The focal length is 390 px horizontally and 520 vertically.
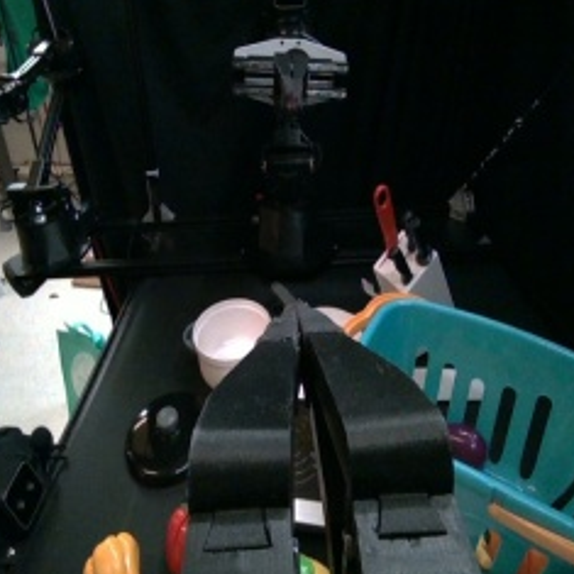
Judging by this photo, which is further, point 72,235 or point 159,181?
point 159,181

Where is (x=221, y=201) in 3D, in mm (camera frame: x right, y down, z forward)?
(-164, -160, 949)

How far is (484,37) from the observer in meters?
0.838

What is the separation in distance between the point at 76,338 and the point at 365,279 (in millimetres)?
1052

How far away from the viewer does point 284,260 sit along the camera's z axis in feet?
2.546

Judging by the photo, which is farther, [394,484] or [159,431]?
[159,431]

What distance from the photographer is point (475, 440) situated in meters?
0.436

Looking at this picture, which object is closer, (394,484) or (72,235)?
(394,484)

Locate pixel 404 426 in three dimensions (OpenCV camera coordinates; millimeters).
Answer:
(22, 20, 74)

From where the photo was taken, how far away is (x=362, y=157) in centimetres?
94.0

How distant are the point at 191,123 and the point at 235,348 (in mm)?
460

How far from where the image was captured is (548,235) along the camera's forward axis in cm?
68.6

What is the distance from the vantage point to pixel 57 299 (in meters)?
2.093

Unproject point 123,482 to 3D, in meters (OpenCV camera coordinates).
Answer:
(-0.203, 0.181, 0.471)

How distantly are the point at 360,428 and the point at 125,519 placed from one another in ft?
1.476

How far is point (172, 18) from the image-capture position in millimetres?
789

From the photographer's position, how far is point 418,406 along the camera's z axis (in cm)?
7.8

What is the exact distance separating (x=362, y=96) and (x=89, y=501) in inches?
31.27

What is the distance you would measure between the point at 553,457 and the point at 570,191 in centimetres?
37.6

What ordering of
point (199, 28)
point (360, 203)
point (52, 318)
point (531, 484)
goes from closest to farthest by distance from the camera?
point (531, 484), point (199, 28), point (360, 203), point (52, 318)

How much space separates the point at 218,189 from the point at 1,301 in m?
1.886

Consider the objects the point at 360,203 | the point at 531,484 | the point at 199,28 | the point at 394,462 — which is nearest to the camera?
the point at 394,462

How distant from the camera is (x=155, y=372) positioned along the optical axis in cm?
61.0
